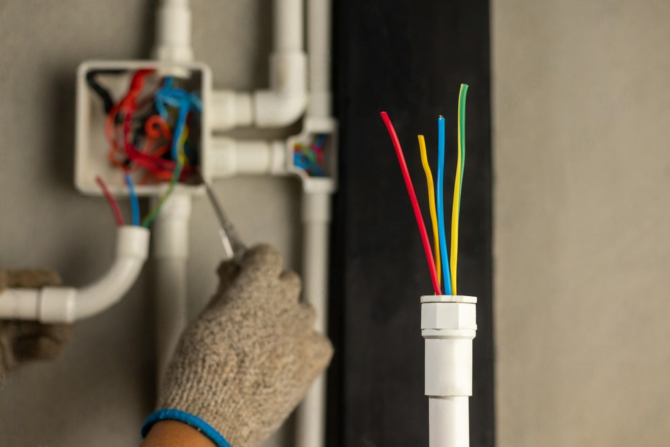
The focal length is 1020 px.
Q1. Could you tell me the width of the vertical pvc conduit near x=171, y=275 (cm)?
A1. 2.4 cm

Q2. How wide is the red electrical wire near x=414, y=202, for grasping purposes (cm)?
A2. 0.3 cm

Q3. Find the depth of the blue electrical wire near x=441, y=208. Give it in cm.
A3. 48.4 cm

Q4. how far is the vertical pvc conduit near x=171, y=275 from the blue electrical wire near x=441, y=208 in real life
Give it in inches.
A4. 16.0 in

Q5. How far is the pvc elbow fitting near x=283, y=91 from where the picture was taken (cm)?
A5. 84.9 cm

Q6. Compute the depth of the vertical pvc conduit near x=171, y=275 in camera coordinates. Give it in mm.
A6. 841 mm

